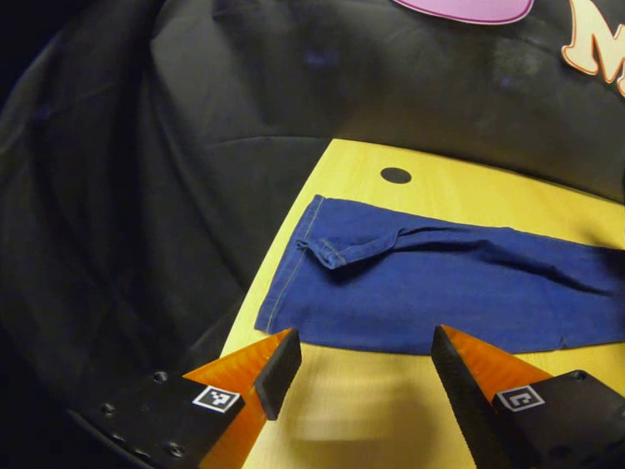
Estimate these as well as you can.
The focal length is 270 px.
(1) How much is the distance from the jeans at pixel [451, 288] to the surface at [397, 391]?
Solution: 5.3 in
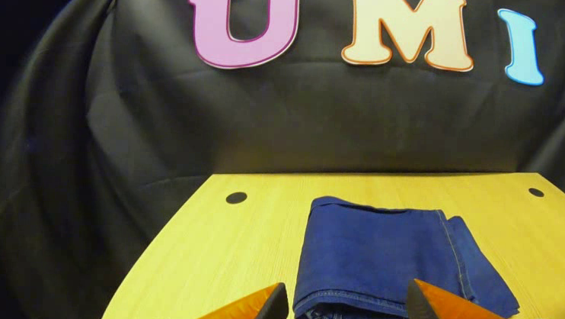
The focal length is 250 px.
(2) How much is the distance from the surface at [318, 57] to the compact folded stack mid-desk at pixel [545, 236]?
Solution: 24.8 in
